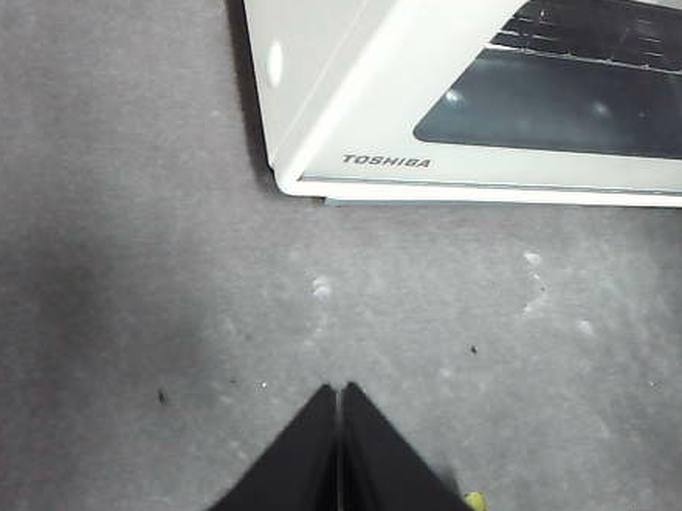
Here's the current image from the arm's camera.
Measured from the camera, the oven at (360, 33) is 0.220 m away.
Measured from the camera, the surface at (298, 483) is 0.088 m away.
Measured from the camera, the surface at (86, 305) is 0.276 m away.
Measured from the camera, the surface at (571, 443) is 0.336 m away.
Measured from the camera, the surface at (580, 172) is 0.338 m away.
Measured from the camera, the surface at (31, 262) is 0.274 m away.
